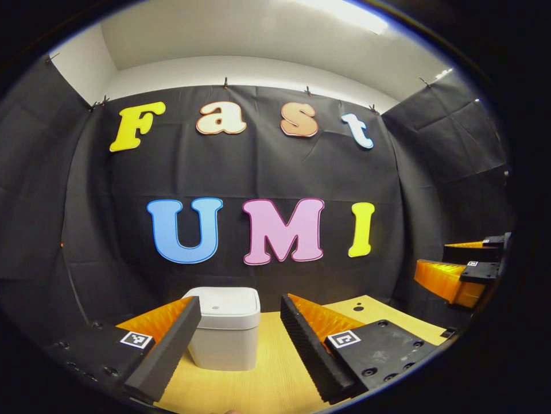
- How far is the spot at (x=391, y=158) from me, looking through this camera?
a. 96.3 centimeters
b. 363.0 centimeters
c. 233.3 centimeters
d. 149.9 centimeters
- a
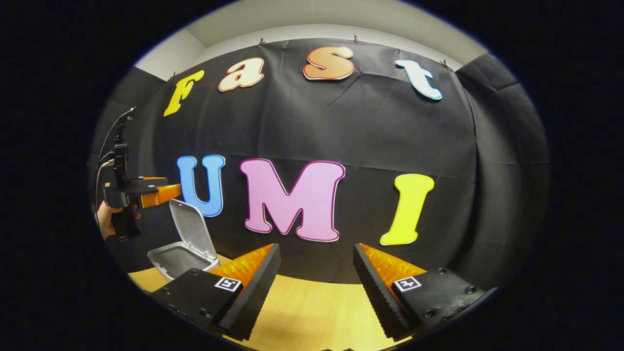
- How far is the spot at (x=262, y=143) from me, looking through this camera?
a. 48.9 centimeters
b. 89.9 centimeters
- a
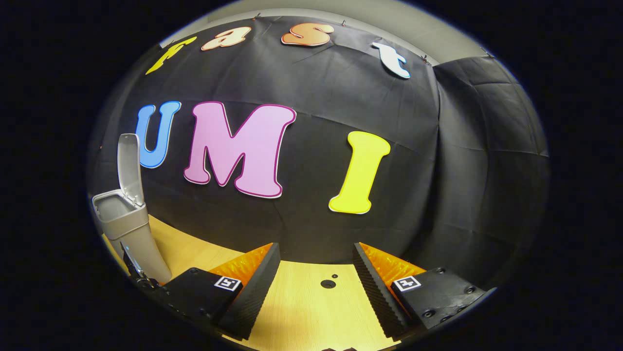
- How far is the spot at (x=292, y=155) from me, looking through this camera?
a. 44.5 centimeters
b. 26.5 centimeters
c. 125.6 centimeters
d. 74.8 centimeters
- a
